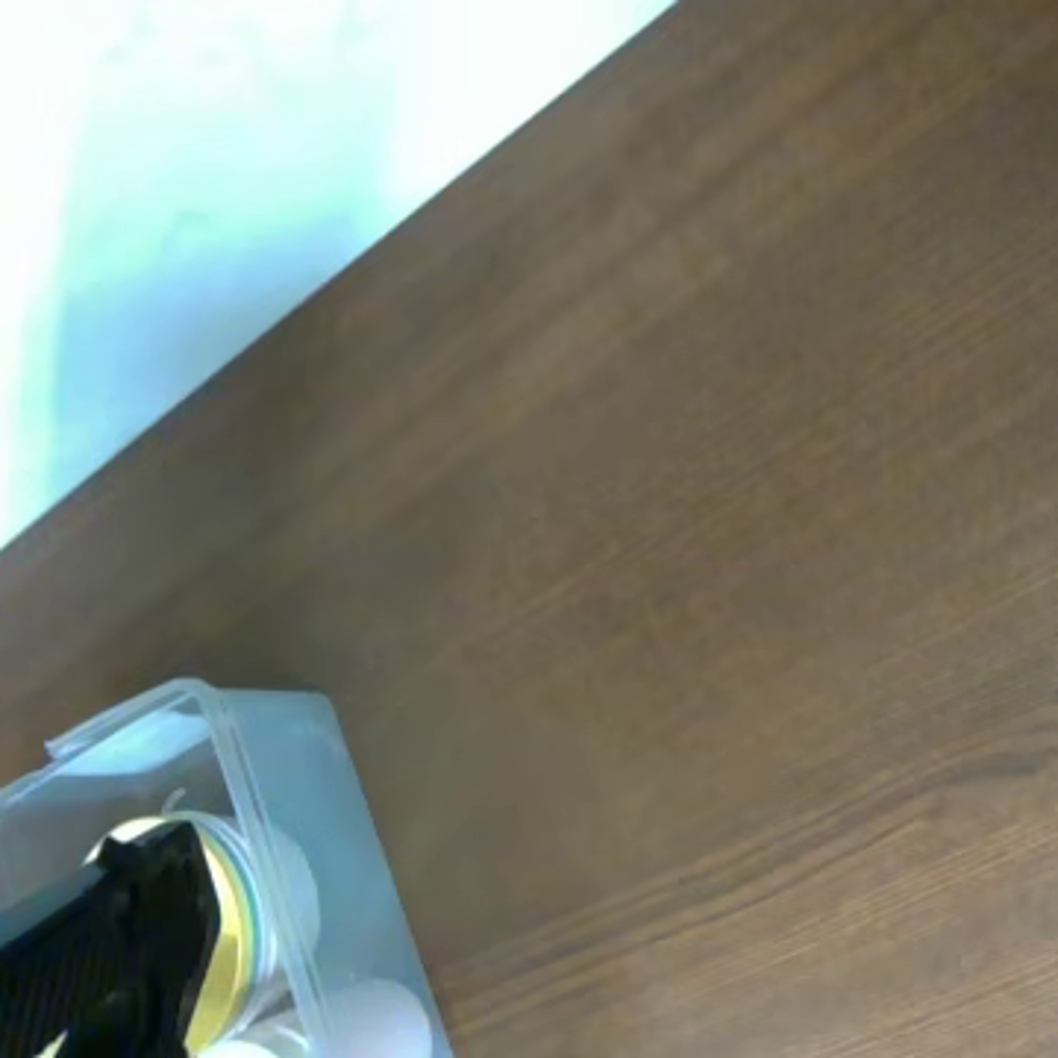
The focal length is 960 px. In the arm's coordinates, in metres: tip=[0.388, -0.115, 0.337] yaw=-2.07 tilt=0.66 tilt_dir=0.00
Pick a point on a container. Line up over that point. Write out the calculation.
Container: at (230, 753)
Spot straight below the gripper: (952, 710)
Error right in the picture ~ -0.311 m
Error up in the picture ~ -0.023 m
Picture right, in the arm's axes = (cos(yaw), sin(yaw)) = (cos(-2.07), sin(-2.07)) = (-0.479, -0.878)
Picture up, in the arm's axes = (-sin(yaw), cos(yaw)) = (0.878, -0.479)
Move = error right * picture right + error up * picture up = -0.311 * (-0.479, -0.878) + (-0.023) * (0.878, -0.479) = (0.129, 0.284) m
Target = tip + move = (0.388, -0.115) + (0.129, 0.284) = (0.517, 0.169) m
Distance to move = sqrt(0.129**2 + 0.284**2) = 0.312 m
Lined up to begin with (within 0.02 m)? 0.312 >= 0.02, so no
